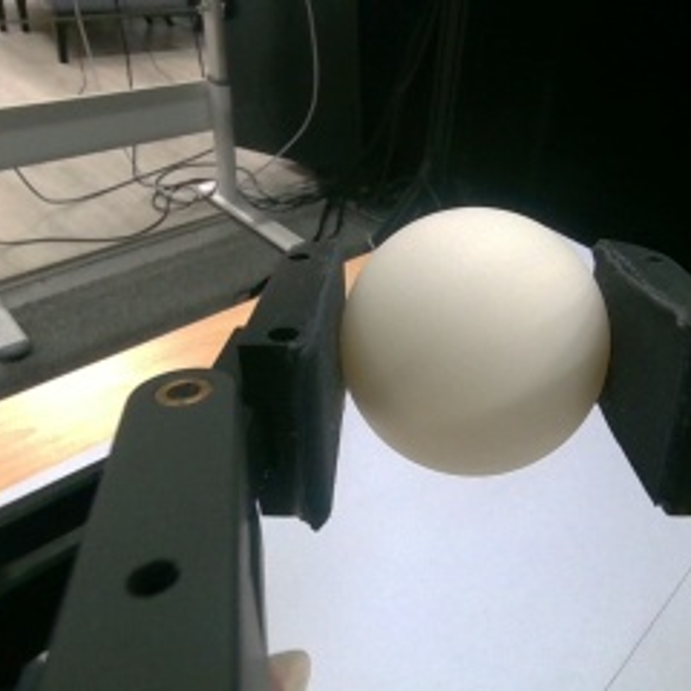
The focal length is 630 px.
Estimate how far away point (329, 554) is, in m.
0.342
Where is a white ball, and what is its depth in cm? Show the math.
Position in the image: (473, 332)
Endpoints: (344, 341), (608, 341)
Apparent size = 608 − 344 = 264 px
Real size ≈ 4.4 cm
Depth = focal length × real size ÷ apparent size = 630 × 4.4 ÷ 264 = 10.5 cm
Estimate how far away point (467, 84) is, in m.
1.581
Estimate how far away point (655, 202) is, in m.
1.320
